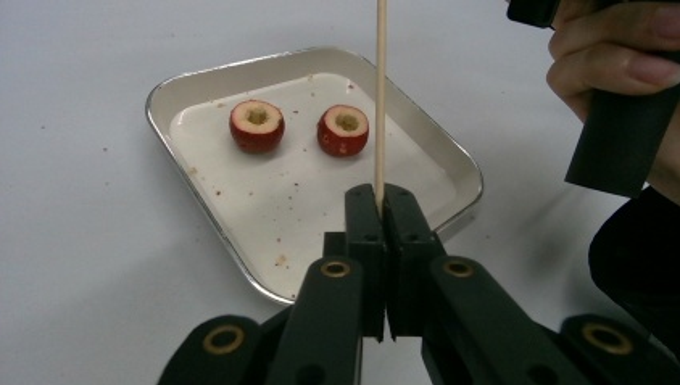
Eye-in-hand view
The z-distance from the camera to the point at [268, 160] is 7.6 inches.
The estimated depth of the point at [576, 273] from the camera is 8.0 inches.
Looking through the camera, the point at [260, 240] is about 6.4 inches away.
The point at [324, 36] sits 11.4 inches from the camera.
